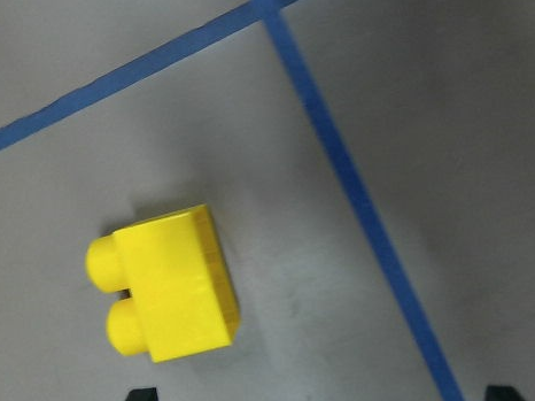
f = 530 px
How wide is the yellow block, for grasping purposes?
Roughly 2.1 inches.
